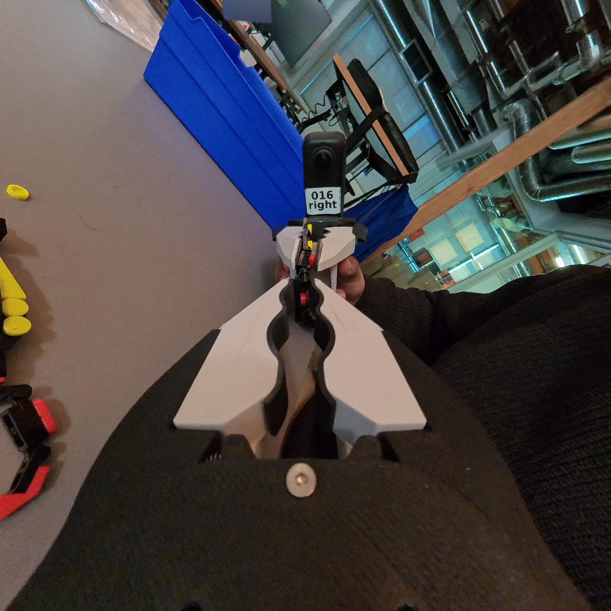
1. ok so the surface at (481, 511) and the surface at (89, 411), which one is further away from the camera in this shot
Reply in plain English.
Of the surface at (481, 511) and the surface at (89, 411), the one farther from the camera is the surface at (89, 411).
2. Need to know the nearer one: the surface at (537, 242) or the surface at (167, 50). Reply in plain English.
Of the surface at (537, 242) and the surface at (167, 50), the one in front from the camera's view is the surface at (167, 50).
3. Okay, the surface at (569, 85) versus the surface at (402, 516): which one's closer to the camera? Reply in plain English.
For the surface at (569, 85) versus the surface at (402, 516), closer to the camera is the surface at (402, 516).
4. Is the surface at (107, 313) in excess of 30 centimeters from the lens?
Nope
